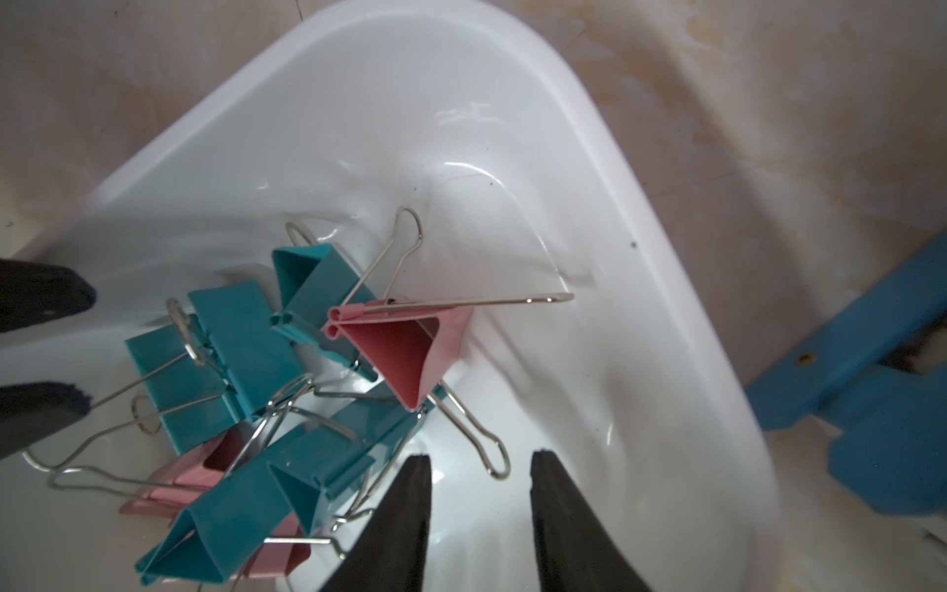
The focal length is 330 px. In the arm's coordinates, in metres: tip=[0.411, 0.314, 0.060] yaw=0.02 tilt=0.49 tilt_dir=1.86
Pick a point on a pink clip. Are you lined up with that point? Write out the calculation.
Pink clip: at (409, 373)
Where the gripper would land: (492, 424)
Gap right in the image ≈ -0.019 m
Gap up in the image ≈ 0.028 m
Image right, in the arm's axes = (cos(yaw), sin(yaw)) = (cos(0.02), sin(0.02)) = (1.000, 0.020)
Image up, in the arm's axes = (-sin(yaw), cos(yaw)) = (-0.020, 1.000)
Move = gap right × image right + gap up × image up = -0.019 × (1.000, 0.020) + 0.028 × (-0.020, 1.000) = (-0.020, 0.028) m
Target = tip + move = (0.411, 0.314) + (-0.020, 0.028) = (0.391, 0.342) m
Distance to move = √((-0.020)² + 0.028²) = 0.034 m
Lined up (within 0.02 m)? 0.034 ≥ 0.02, so no
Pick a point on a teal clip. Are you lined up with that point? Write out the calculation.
Teal clip: at (310, 278)
Where the gripper would land: (492, 424)
Gap right in the image ≈ -0.048 m
Gap up in the image ≈ 0.053 m
Image right, in the arm's axes = (cos(yaw), sin(yaw)) = (cos(0.02), sin(0.02)) = (1.000, 0.020)
Image up, in the arm's axes = (-sin(yaw), cos(yaw)) = (-0.020, 1.000)
Move = gap right × image right + gap up × image up = -0.048 × (1.000, 0.020) + 0.053 × (-0.020, 1.000) = (-0.049, 0.052) m
Target = tip + move = (0.411, 0.314) + (-0.049, 0.052) = (0.362, 0.366) m
Distance to move = √((-0.049)² + 0.052²) = 0.071 m
Lined up (within 0.02 m)? 0.071 ≥ 0.02, so no
